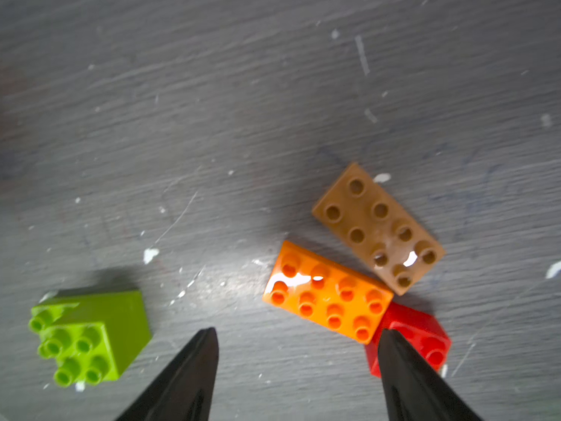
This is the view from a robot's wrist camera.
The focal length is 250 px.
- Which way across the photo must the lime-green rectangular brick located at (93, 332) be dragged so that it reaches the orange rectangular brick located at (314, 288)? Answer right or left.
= right
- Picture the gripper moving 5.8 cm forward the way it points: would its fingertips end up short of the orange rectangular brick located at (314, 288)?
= no
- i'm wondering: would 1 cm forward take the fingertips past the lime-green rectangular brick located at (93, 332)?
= no
